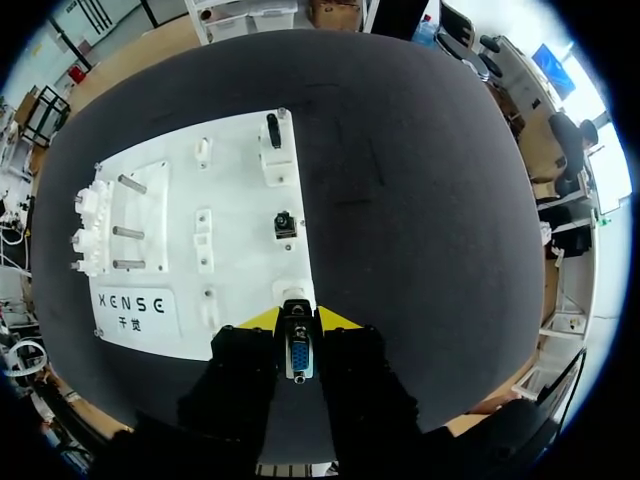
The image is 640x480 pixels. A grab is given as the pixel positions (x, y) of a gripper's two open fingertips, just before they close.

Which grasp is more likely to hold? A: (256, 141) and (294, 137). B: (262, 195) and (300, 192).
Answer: A

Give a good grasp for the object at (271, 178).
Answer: [[254, 143], [297, 140]]

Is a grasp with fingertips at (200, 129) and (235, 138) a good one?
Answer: No

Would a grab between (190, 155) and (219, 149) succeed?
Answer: Yes

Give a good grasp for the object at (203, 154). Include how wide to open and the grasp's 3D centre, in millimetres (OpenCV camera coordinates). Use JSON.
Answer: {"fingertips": [[190, 154], [219, 149]], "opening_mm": 34, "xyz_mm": [-106, -84, 188]}

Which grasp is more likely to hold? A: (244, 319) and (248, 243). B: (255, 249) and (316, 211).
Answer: B

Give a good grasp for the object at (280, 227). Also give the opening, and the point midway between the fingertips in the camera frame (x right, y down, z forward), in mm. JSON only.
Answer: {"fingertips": [[263, 230], [309, 229]], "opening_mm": 40, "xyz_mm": [-18, -3, 179]}

